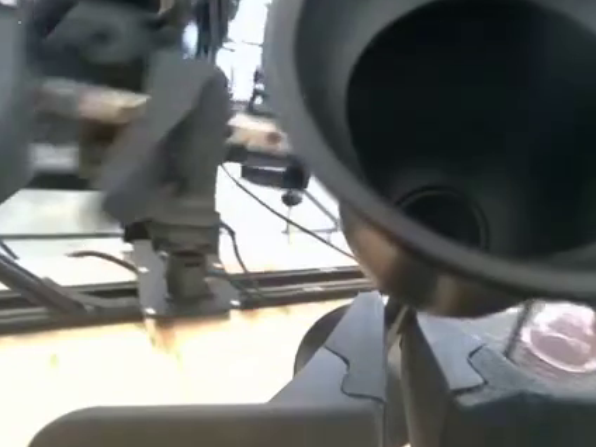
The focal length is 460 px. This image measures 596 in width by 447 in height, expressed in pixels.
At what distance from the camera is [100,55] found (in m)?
0.182

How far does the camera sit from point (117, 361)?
1.724ft

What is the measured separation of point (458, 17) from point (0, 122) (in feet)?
0.494

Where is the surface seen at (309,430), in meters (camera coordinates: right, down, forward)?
(0.001, 0.016, 0.035)

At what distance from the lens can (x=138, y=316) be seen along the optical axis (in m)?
0.594

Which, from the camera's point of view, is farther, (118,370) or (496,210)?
(118,370)

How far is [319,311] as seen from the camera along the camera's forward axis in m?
0.664

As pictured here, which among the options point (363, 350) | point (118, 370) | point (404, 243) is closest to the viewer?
point (404, 243)

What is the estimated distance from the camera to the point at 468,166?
3.53 inches

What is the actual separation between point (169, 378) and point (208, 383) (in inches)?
1.66

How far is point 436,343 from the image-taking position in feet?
0.239

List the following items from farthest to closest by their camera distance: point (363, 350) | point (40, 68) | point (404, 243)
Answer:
point (40, 68) → point (363, 350) → point (404, 243)

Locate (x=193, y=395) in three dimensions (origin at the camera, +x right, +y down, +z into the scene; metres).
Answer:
(-0.109, 0.182, 0.491)

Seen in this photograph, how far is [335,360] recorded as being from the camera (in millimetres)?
69

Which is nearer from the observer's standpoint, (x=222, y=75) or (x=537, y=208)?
(x=537, y=208)

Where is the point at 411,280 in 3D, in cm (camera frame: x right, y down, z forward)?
(1.3, 0.7, 5.1)

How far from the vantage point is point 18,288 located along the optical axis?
1.755 ft

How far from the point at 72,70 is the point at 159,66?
0.119 feet

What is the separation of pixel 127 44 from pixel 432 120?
142 mm

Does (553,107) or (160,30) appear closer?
(553,107)

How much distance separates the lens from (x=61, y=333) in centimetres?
55.7

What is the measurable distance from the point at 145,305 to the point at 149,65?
462 mm

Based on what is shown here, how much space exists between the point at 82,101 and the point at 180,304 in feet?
1.512
